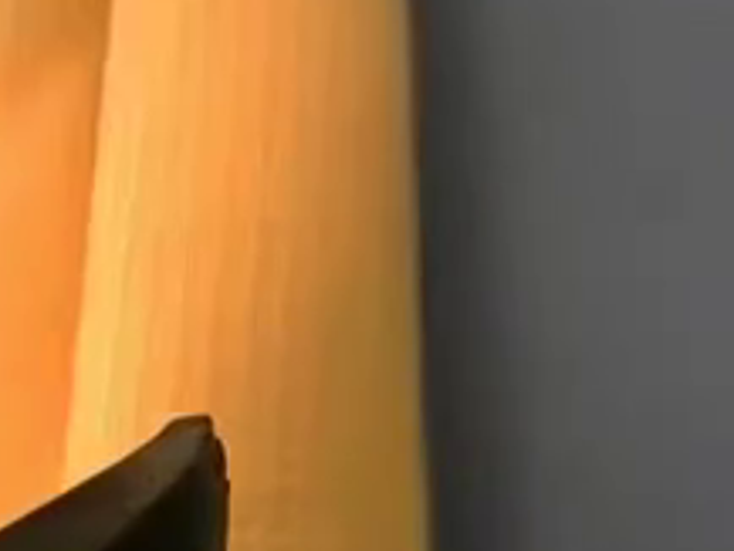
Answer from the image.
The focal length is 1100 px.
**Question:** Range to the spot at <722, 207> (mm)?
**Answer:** about 166 mm

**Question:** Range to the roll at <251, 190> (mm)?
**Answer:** about 172 mm

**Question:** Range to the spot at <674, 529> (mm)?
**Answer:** about 155 mm

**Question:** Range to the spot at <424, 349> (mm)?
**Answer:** about 187 mm

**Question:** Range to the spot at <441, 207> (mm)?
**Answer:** about 194 mm

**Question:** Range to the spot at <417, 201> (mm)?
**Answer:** about 197 mm

